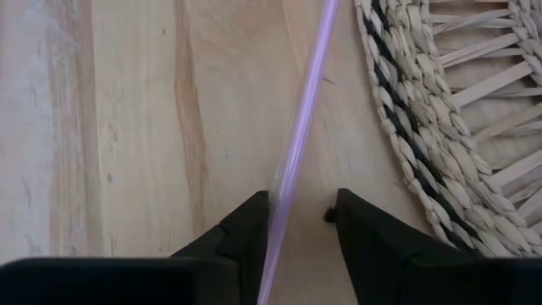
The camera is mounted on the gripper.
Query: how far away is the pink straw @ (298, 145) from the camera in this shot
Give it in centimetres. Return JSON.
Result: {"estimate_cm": 11.6}
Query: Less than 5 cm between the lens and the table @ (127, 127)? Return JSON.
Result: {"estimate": false}
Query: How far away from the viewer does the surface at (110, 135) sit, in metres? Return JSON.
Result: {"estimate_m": 0.121}
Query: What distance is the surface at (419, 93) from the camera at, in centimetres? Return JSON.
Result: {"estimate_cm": 11.2}
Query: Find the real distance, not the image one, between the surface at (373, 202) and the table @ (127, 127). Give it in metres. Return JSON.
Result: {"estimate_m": 0.111}
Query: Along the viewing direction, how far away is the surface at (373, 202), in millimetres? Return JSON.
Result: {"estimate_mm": 110}
